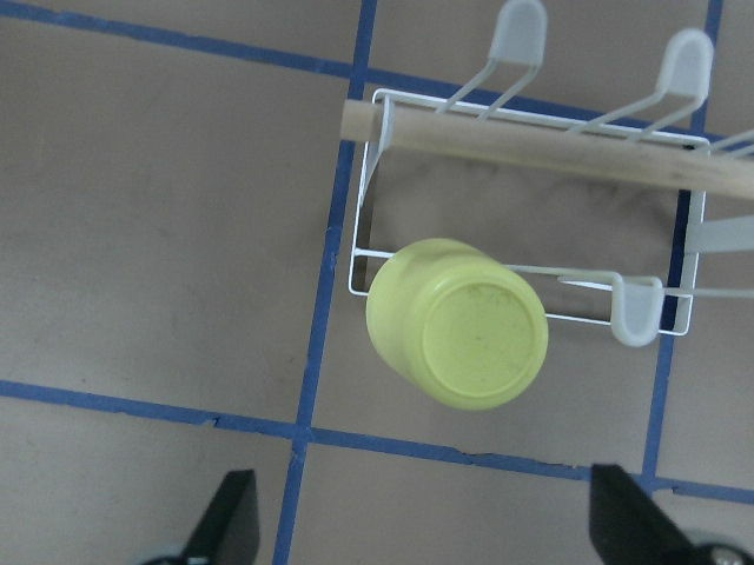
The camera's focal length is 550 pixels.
Question: Going by the picture from the wrist, should the gripper shift up or shift down to point at the IKEA cup at (456, 323)? Reply in plain English.
Answer: That's a move up.

Question: Please say if the IKEA cup at (456, 323) is on the left or right of the tool. Reply in plain English.
Answer: Hmm, right.

Question: Along the approach vector, what's the offset from the TCP to the IKEA cup at (456, 323)? Answer in mm. Reply in plain English.
Answer: Around 49 mm forward.

